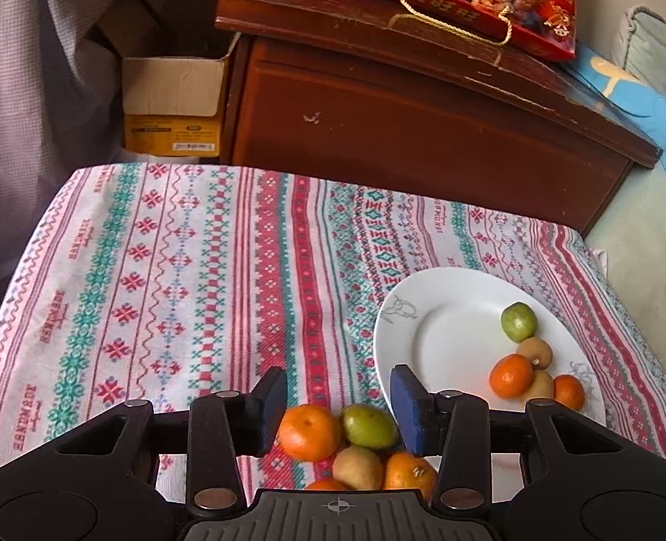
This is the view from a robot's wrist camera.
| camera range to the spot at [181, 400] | 217 mm |
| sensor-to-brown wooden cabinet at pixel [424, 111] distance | 353 mm |
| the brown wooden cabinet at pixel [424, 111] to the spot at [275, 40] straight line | 145 mm |
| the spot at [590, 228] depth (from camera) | 479 mm |
